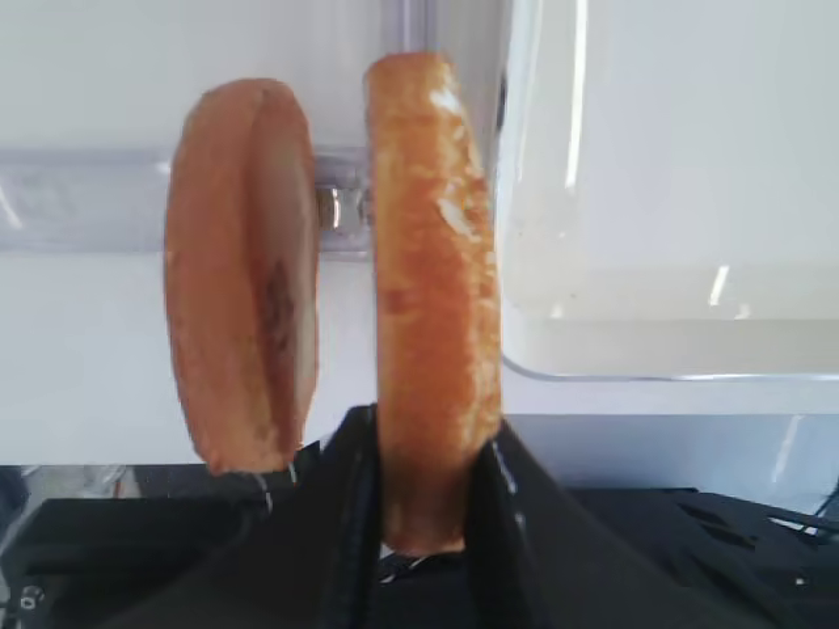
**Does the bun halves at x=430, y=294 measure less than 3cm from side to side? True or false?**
true

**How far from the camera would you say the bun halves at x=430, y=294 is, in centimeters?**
I'd say 8.7cm.

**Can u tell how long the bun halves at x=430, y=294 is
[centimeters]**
7.9cm, roughly.

